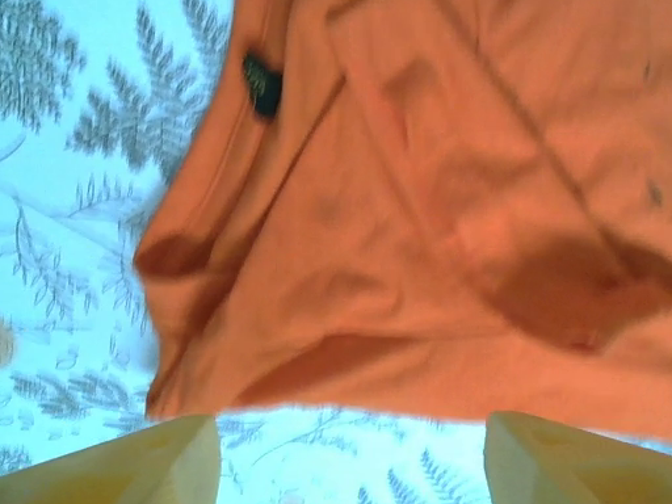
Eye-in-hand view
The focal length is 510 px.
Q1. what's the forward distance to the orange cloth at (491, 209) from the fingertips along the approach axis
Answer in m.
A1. 0.111 m

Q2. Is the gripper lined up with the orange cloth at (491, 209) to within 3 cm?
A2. no

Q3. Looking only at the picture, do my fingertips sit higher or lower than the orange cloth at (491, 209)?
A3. lower

